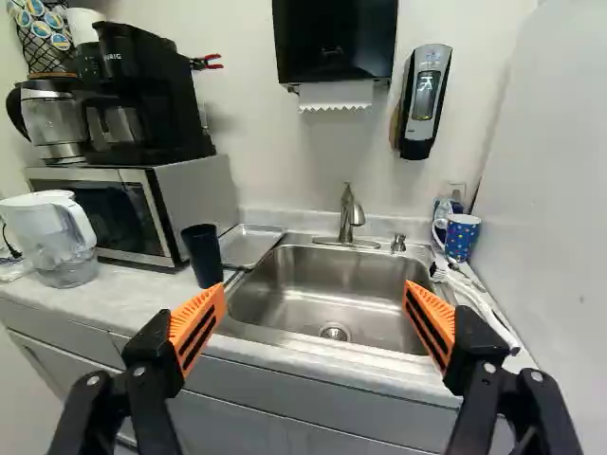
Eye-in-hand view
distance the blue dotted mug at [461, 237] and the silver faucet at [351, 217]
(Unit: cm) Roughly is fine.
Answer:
Just about 34 cm.
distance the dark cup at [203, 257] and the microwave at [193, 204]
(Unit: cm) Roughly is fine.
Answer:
Just about 23 cm.
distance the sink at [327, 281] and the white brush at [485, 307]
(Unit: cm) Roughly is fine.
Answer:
Just about 50 cm.
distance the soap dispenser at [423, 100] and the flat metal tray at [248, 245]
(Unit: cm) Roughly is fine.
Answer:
Just about 75 cm.
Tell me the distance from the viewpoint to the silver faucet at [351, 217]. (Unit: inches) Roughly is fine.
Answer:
Roughly 31 in.
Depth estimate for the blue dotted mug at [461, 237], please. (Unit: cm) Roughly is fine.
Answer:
Estimated at 70 cm.
